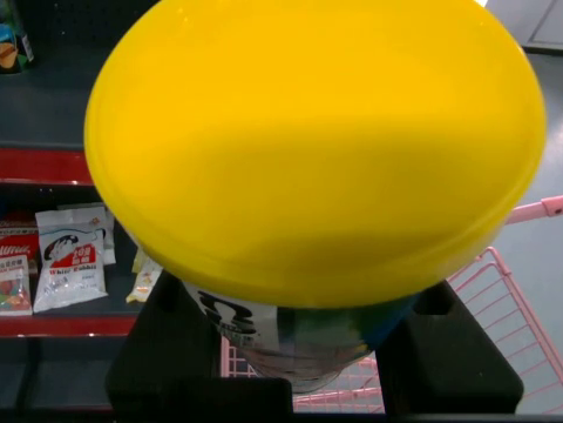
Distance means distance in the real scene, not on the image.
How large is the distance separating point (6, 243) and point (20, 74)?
37.3cm

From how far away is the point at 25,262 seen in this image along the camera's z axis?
711 millimetres

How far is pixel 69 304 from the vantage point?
706 millimetres

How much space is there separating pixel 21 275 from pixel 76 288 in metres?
0.106

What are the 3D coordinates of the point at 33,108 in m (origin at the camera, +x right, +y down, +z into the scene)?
(-0.310, -0.128, 0.467)

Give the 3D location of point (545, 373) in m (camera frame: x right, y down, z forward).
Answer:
(0.830, 0.509, 1.275)

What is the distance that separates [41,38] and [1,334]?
0.536 metres

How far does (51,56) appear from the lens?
22.29 inches

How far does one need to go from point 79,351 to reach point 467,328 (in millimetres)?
1137

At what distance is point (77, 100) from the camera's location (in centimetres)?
49.1

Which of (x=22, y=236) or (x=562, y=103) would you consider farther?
(x=562, y=103)

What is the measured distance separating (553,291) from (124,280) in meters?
1.525

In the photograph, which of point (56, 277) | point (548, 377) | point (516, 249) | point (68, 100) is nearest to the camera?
point (68, 100)

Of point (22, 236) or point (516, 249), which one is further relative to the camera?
point (516, 249)

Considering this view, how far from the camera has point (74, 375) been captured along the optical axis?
3.164ft

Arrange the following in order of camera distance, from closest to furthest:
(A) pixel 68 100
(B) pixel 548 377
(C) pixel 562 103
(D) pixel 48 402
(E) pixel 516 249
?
(A) pixel 68 100 < (D) pixel 48 402 < (B) pixel 548 377 < (E) pixel 516 249 < (C) pixel 562 103

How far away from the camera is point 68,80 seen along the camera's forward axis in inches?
20.58

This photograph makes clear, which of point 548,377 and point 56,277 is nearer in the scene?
point 56,277

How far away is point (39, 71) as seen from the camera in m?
0.533

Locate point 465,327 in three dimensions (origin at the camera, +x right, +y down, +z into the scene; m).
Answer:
(0.038, 0.024, 0.083)

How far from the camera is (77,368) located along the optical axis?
97.5 centimetres

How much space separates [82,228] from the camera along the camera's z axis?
2.527ft

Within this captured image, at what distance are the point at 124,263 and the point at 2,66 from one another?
0.409 m
